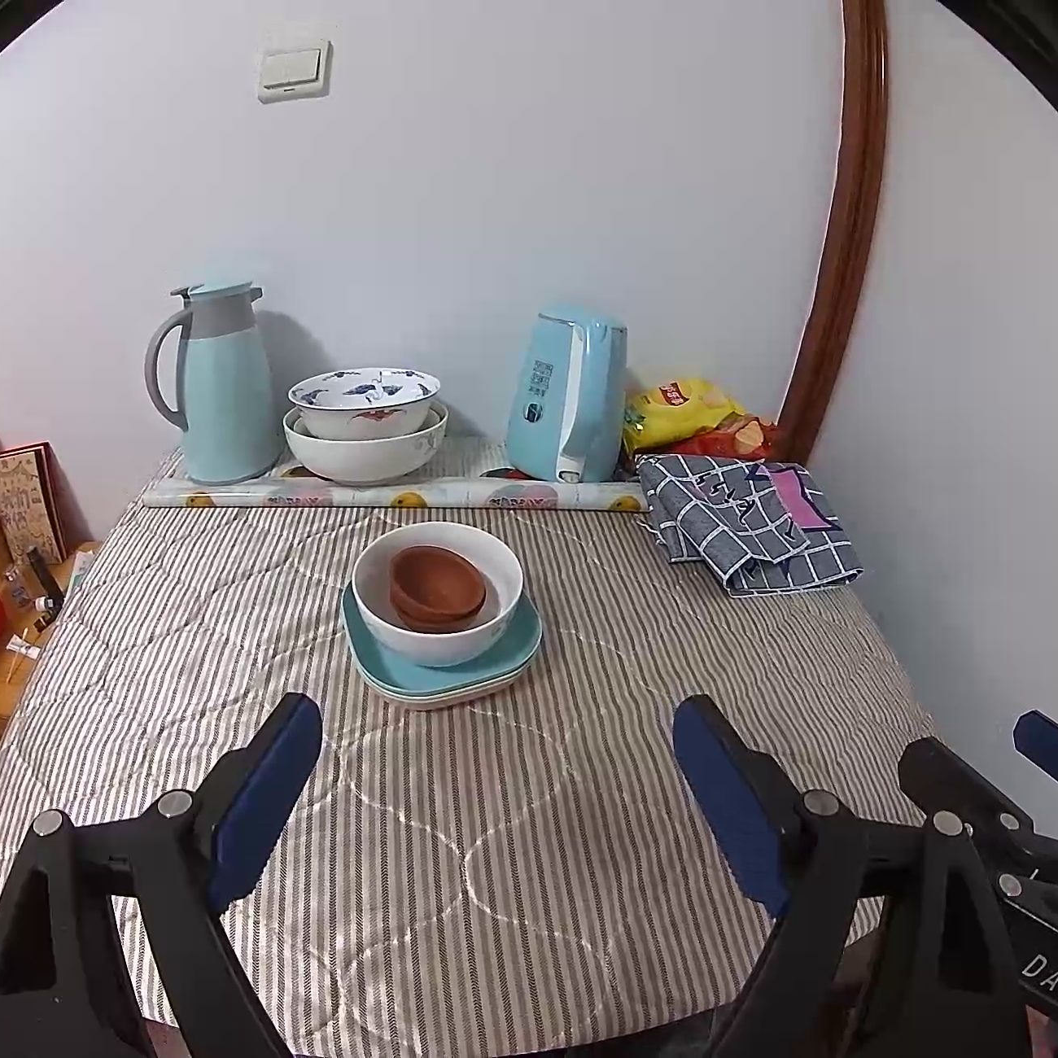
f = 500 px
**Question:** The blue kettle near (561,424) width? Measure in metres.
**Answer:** 0.127

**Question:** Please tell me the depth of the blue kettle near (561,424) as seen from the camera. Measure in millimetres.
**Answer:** 549

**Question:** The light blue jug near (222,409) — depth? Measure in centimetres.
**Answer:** 49.2

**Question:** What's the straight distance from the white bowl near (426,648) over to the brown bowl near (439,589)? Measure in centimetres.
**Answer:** 6.2

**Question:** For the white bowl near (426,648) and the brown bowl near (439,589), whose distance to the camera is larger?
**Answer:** brown bowl

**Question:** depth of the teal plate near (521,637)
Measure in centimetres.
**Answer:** 36.6

